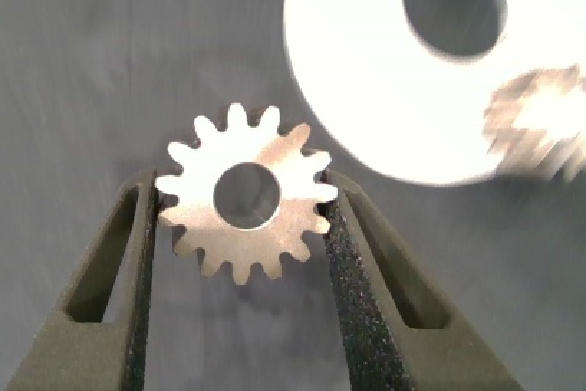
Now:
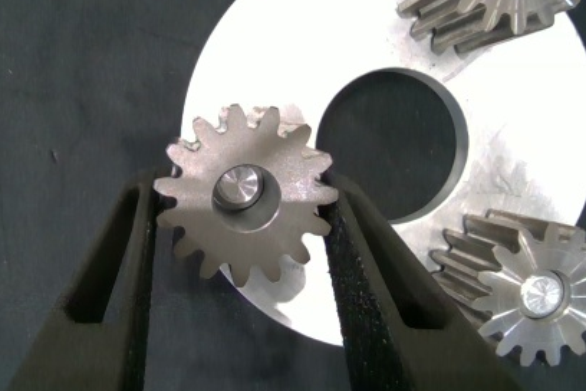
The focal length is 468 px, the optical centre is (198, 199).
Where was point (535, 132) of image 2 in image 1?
[574, 4]
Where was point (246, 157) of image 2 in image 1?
moved
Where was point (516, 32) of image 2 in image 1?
out of view
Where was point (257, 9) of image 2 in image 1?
out of view
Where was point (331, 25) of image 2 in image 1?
out of view
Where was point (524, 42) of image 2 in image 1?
out of view
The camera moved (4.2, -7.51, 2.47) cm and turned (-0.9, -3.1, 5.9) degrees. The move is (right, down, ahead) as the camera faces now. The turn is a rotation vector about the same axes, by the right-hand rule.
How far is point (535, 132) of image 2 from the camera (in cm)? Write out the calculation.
Same point in image 1: (574, 4)
Lens distortion: small
Without the rotation = (574, 4) rotated by (0.9, 3.1, -5.9) degrees = (597, -55)
Parallax in y = -55 - 132 = -187 px
Pixels from centre = -55 - 199 = -254 px
Depth = (focal length * move down - pixels from centre * move ahead) / parallax = (468 * (-7.51) - (-254) * 2.47) / (-187) = (-3514.68 - (-627.38)) / (-187) = -2887.3 / (-187) = 15.4 cm
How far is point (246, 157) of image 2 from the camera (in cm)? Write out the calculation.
Same point in image 1: it moved, so can't triangulate
Estimated depth ~ 10.5 cm
